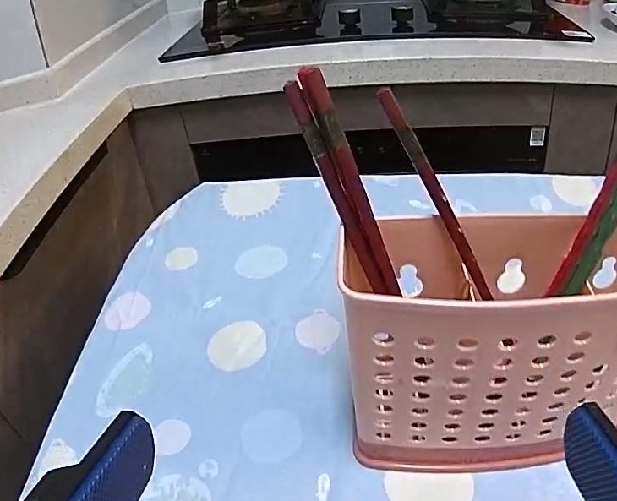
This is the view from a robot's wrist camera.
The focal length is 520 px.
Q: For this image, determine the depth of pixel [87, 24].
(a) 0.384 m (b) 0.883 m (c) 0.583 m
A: b
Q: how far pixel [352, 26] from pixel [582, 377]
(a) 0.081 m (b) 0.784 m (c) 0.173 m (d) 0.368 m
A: b
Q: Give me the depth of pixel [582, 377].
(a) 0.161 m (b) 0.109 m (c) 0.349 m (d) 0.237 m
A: d
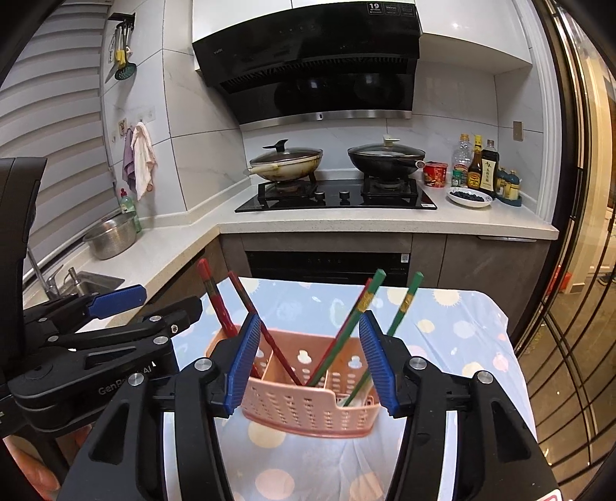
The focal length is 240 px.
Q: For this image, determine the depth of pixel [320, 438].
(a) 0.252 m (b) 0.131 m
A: a
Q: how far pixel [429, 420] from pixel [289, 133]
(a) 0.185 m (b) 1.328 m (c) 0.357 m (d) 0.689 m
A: b
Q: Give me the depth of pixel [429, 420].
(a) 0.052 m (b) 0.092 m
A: a
